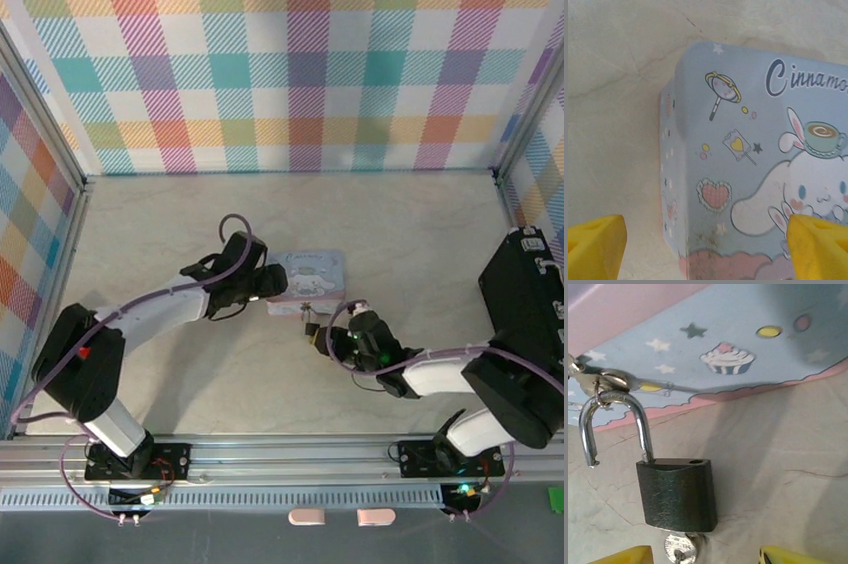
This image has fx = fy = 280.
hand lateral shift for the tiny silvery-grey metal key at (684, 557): 1 cm to the left
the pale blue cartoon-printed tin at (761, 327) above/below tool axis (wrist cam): 7 cm up
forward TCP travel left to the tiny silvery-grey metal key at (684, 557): 2 cm
